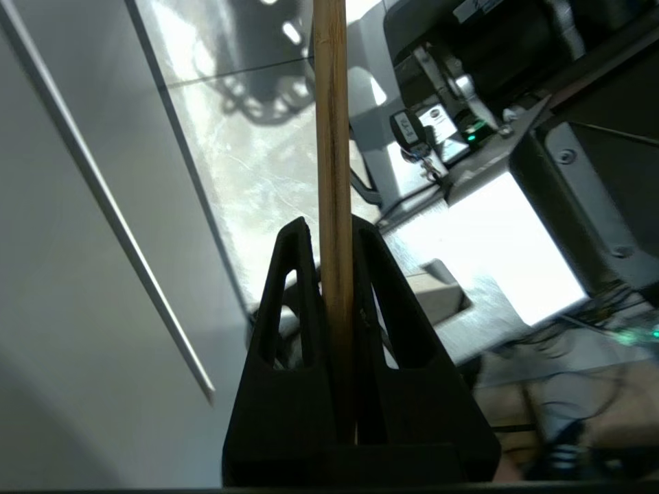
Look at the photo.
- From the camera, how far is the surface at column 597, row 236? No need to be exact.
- 14 in, roughly.
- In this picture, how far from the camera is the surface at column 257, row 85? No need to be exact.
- The camera is 34 in from the surface at column 257, row 85.
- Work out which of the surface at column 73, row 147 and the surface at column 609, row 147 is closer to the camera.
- The nearer one is the surface at column 609, row 147.
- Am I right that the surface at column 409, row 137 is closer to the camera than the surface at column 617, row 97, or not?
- no
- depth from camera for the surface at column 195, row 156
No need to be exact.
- Roughly 37 in from the viewpoint.
